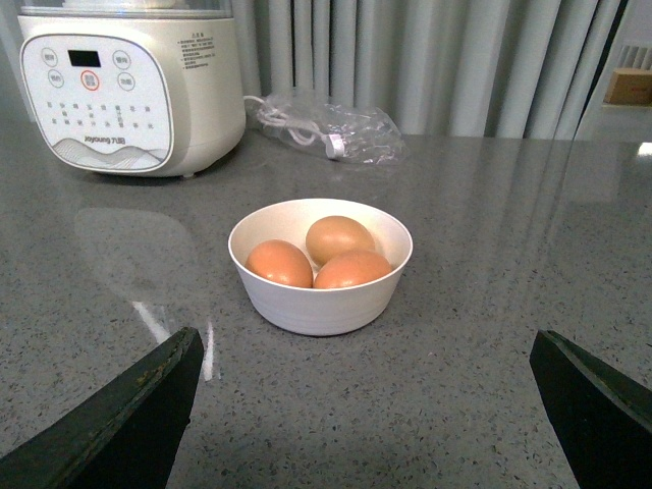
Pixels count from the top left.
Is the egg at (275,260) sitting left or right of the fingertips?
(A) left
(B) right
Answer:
A
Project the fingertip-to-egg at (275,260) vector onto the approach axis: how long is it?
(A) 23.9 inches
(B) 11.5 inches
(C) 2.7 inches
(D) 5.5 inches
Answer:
D
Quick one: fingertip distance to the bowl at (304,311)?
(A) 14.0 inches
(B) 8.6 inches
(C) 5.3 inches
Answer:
C
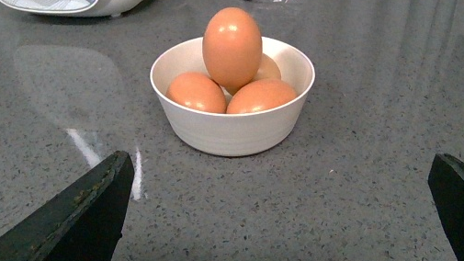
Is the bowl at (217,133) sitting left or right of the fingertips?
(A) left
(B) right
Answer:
A
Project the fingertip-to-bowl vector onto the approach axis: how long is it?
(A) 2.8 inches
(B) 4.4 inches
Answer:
B
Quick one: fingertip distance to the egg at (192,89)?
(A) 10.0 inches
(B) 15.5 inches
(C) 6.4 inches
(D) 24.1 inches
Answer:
C
